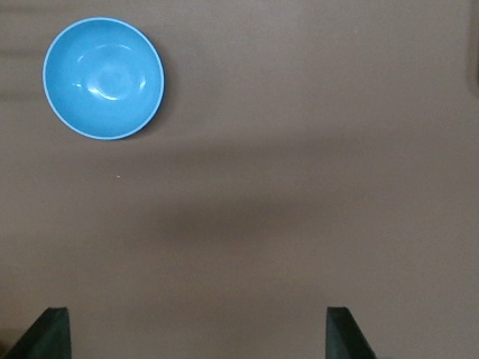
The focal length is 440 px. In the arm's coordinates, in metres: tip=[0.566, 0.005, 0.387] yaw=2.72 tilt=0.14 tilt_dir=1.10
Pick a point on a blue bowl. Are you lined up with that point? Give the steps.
Blue bowl: pixel (102, 66)
Spot straight below the gripper: (220, 131)
Offset right in the picture ~ -0.138 m
Offset up in the picture ~ 0.082 m
Picture right, in the arm's axes = (cos(yaw), sin(yaw)) = (cos(2.72), sin(2.72)) = (-0.912, 0.409)
Picture up, in the arm's axes = (-sin(yaw), cos(yaw)) = (-0.409, -0.912)
Move = offset right * picture right + offset up * picture up = -0.138 * (-0.912, 0.409) + 0.082 * (-0.409, -0.912) = (0.092, -0.131) m
Goal = tip + move = (0.566, 0.005) + (0.092, -0.131) = (0.658, -0.126) m
Distance to move = sqrt(0.092**2 + (-0.131)**2) = 0.160 m
Lined up (within 0.02 m)? 0.160 >= 0.02, so no
